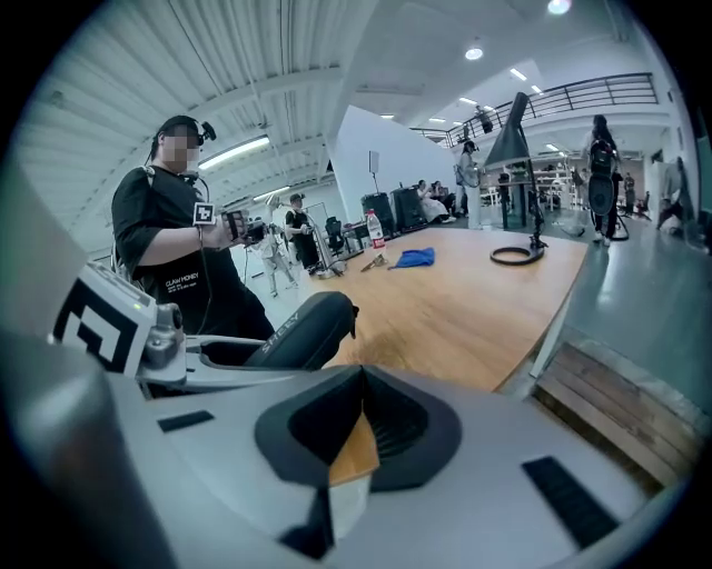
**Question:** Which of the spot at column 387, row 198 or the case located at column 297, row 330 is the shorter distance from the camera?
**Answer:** the case located at column 297, row 330

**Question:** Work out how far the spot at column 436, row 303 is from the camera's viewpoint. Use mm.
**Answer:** 348 mm

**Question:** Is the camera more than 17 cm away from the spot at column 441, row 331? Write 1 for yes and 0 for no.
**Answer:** 1

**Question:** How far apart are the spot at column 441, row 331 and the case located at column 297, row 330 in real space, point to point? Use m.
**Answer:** 0.241 m

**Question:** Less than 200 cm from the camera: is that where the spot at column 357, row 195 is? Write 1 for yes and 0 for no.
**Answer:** 0

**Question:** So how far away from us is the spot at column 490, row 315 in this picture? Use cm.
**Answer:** 26.4 cm

